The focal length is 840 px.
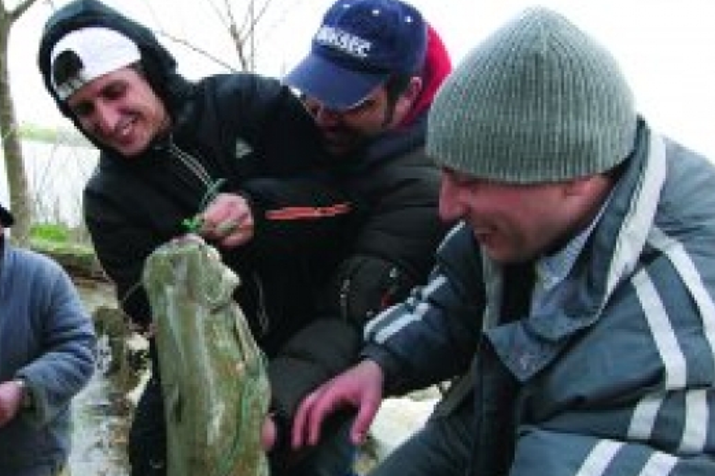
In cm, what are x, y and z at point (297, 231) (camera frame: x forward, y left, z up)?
(242, 18, 2)

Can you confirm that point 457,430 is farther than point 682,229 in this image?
Yes

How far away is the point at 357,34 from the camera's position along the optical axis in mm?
2500

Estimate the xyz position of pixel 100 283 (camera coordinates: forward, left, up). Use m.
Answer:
(10.10, 3.17, -0.56)

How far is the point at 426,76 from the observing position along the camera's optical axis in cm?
271

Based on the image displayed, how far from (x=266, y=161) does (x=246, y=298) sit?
1.42ft

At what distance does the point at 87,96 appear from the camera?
238cm

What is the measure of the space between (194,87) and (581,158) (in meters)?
1.45

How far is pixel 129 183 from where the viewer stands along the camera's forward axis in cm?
257

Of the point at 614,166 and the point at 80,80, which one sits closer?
the point at 614,166

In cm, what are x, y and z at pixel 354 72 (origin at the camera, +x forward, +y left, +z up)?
(247, 1, 48)

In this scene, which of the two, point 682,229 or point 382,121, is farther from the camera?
point 382,121

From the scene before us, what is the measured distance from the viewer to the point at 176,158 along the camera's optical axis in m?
2.56

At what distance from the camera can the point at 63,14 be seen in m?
2.48

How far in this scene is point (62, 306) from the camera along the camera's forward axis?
3.51 m

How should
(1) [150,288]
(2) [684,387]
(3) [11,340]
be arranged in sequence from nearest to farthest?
(2) [684,387] → (1) [150,288] → (3) [11,340]

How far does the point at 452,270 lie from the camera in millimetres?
2351

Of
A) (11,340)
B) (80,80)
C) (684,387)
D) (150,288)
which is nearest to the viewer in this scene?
(684,387)

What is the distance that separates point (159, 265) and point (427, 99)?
1.13m

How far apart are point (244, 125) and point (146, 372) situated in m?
5.00

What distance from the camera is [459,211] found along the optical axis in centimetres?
178

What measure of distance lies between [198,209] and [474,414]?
40.1 inches

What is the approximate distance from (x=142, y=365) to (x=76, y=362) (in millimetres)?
3905
